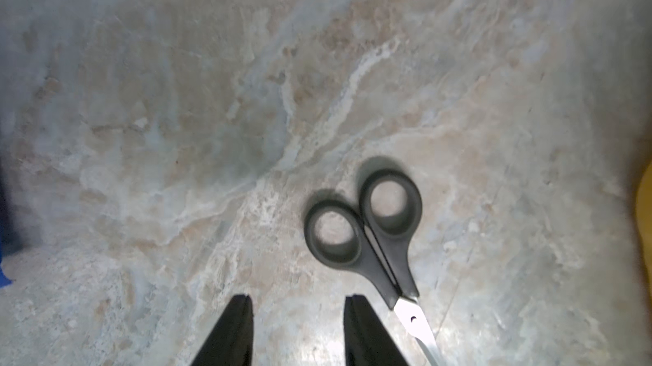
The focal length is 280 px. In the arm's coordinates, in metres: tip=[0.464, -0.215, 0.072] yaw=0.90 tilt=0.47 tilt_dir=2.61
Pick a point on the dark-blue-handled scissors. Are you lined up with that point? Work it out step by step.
Dark-blue-handled scissors: at (353, 256)
Where the gripper would land: (305, 247)
Gap right in the image ≈ 0.027 m
Gap up in the image ≈ -0.004 m
Image right, in the arm's axes = (cos(yaw), sin(yaw)) = (cos(0.90), sin(0.90)) = (0.622, 0.783)
Image up, in the arm's axes = (-sin(yaw), cos(yaw)) = (-0.783, 0.622)
Move = gap right × image right + gap up × image up = 0.027 × (0.622, 0.783) + (-0.004) × (-0.783, 0.622) = (0.020, 0.019) m
Goal = tip + move = (0.464, -0.215) + (0.020, 0.019) = (0.484, -0.196) m
Length of the move = √(0.020² + 0.019²) = 0.028 m
Lined up (within 0.02 m)? 0.028 ≥ 0.02, so no
